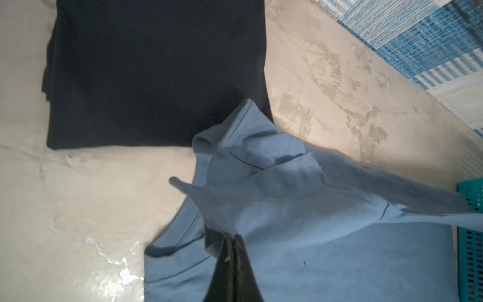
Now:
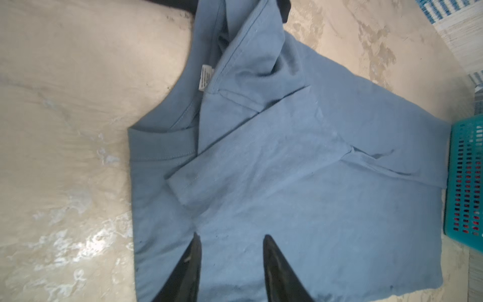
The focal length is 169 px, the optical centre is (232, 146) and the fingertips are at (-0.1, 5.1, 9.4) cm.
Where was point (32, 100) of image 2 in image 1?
[78, 239]
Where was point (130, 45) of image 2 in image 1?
[149, 180]
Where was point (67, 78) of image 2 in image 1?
[103, 216]
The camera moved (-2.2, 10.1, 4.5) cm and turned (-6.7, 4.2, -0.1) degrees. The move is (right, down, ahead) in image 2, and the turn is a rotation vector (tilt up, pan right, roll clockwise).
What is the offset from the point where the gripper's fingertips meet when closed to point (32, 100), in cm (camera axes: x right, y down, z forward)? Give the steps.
Same point in image 1: (78, 239)
Lens distortion: small, but non-square pixels can throw off triangulation
Depth by eye: about 12.6 cm
Right of the camera: about -14.9 cm
Down from the camera: about -3.2 cm
From the fingertips = (right, down, depth) - fingertips = (-14.9, -3.2, 12.6) - (-0.1, 5.1, 9.4) = (-14.8, -8.3, 3.2) cm
If I closed now, would that point be between the fingertips? no
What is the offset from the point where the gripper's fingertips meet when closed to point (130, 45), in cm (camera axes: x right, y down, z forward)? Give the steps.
Same point in image 1: (149, 180)
Lens distortion: small, but non-square pixels can throw off triangulation
Depth by eye: about 15.4 cm
Right of the camera: about -9.2 cm
Down from the camera: about -8.6 cm
From the fingertips = (right, down, depth) - fingertips = (-9.2, -8.6, 15.4) - (-0.1, 5.1, 9.4) = (-9.1, -13.7, 6.0) cm
If I closed now, would that point be between the fingertips? no
